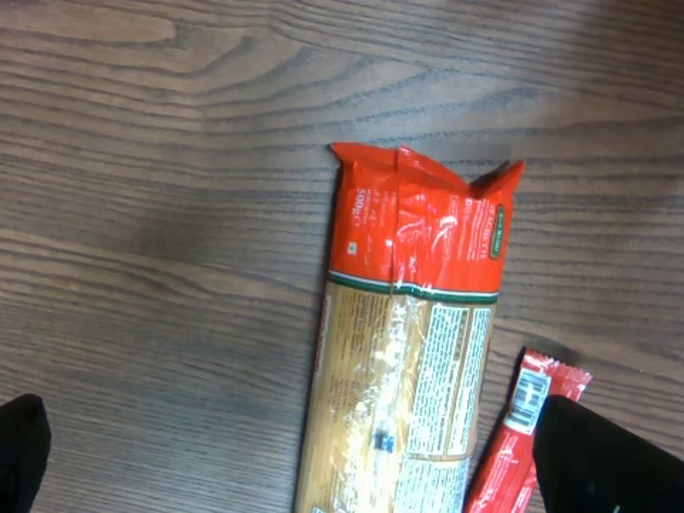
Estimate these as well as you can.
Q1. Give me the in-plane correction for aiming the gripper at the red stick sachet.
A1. Right 4.7 inches, then down 5.9 inches

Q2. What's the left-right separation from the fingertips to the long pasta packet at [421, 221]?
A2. Right 2.4 inches

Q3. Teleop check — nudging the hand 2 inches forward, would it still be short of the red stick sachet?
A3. Yep

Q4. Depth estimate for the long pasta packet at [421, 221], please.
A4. 8.2 inches

